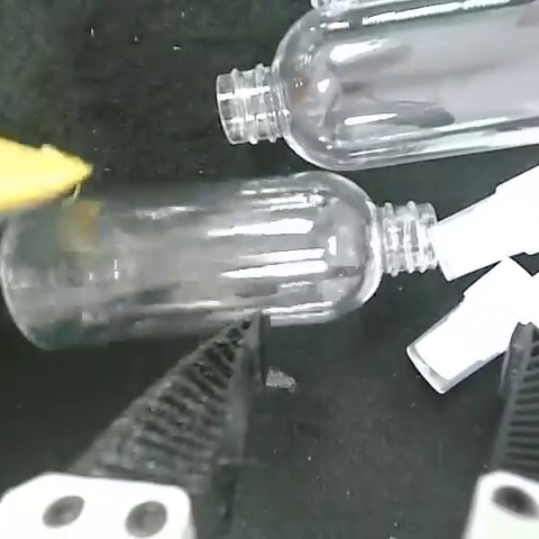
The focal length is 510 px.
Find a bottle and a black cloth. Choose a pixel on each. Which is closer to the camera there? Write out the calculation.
Bottle: pixel (298, 247), depth ≈ 13.7 cm
Black cloth: pixel (363, 455), depth ≈ 16.8 cm
Compare the depths: 13.7 < 16.8
Answer: bottle
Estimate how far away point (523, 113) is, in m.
0.130
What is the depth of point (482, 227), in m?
0.143
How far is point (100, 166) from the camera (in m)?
0.166
